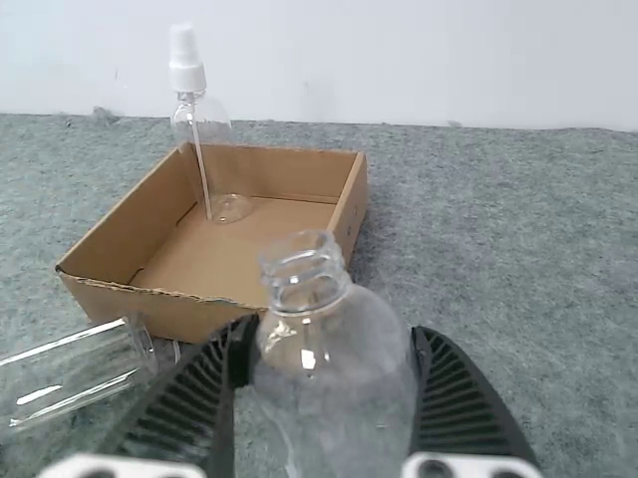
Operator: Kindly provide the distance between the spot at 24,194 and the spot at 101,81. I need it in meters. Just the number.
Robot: 0.164
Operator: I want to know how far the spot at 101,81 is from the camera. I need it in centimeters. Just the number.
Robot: 52.2
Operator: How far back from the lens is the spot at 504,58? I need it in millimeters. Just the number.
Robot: 414
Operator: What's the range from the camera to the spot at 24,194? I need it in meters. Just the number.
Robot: 0.442
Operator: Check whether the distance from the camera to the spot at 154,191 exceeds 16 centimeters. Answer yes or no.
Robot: Yes
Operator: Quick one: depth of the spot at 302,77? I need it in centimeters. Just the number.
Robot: 46.7
